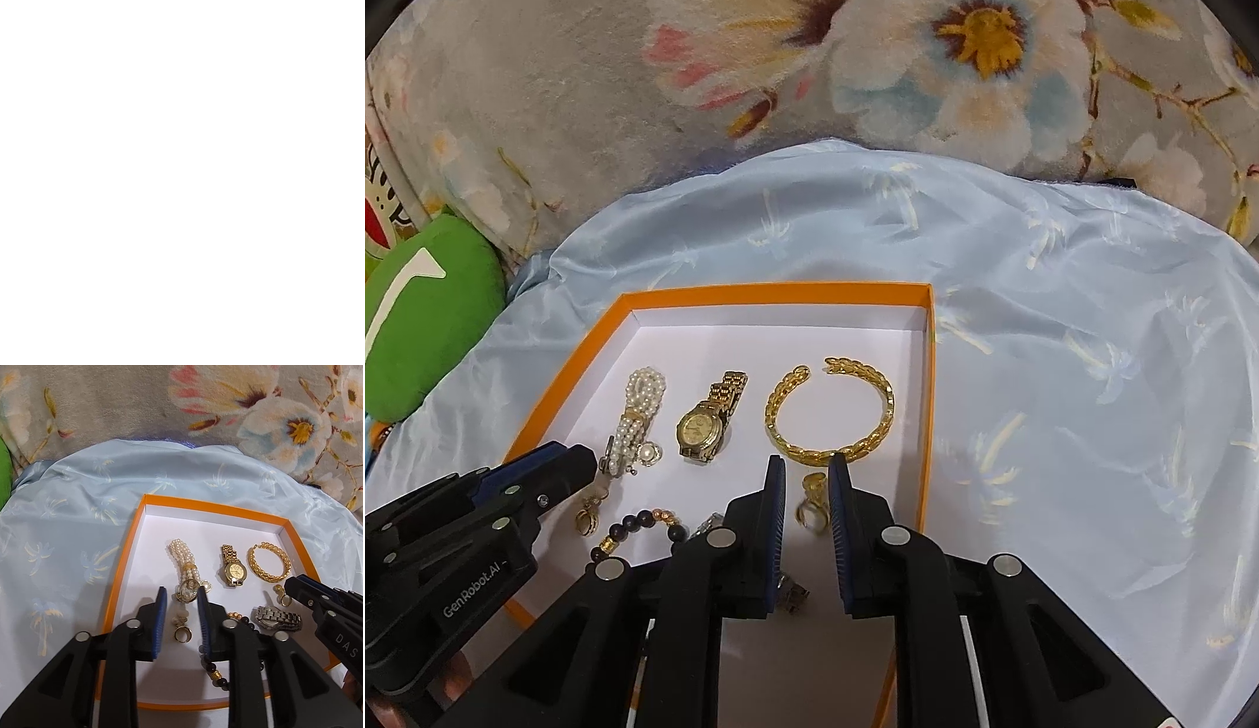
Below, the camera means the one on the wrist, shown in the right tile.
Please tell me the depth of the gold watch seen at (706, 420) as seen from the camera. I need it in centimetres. 16.5 cm
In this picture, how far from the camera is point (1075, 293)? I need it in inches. 6.6 in
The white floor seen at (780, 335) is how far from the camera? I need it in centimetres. 21.0 cm
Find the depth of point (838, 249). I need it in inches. 8.5 in
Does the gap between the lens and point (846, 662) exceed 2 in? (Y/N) Y
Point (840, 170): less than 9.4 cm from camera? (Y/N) N
